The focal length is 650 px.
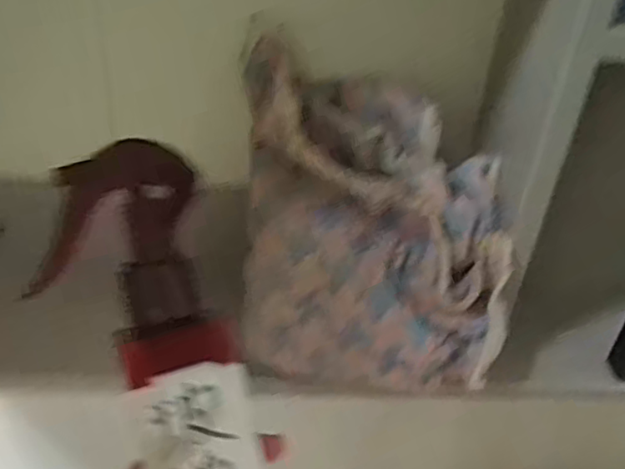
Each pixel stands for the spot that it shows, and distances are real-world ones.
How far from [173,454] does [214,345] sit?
0.04 meters

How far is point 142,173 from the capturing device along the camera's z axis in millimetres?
242

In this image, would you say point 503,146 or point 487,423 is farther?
point 487,423

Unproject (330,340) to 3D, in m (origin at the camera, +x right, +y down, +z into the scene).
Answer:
(0.010, 0.062, 0.377)

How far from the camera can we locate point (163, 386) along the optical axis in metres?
0.22

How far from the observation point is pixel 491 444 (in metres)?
0.82

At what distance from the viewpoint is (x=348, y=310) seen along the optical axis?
37.5cm

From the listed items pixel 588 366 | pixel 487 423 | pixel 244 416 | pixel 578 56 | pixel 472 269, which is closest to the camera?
pixel 244 416

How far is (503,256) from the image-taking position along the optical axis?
1.203 ft

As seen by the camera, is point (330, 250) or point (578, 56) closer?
point (578, 56)

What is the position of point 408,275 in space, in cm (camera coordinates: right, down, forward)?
(5.8, 2.5, 38.7)

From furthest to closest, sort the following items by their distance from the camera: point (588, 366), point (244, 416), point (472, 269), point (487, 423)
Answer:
point (487, 423) → point (588, 366) → point (472, 269) → point (244, 416)

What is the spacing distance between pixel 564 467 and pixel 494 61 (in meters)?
0.58

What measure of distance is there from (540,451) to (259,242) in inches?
23.06

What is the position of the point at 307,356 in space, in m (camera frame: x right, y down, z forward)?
(-0.003, 0.073, 0.387)

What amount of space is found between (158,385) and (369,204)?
195mm

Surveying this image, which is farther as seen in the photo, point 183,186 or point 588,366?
point 588,366

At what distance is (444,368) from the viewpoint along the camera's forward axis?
0.39 meters

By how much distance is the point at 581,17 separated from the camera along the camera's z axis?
0.29 meters

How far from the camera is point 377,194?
38.0cm

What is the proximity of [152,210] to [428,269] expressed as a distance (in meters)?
0.19

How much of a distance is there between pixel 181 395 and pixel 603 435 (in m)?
0.68

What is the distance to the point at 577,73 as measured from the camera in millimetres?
306
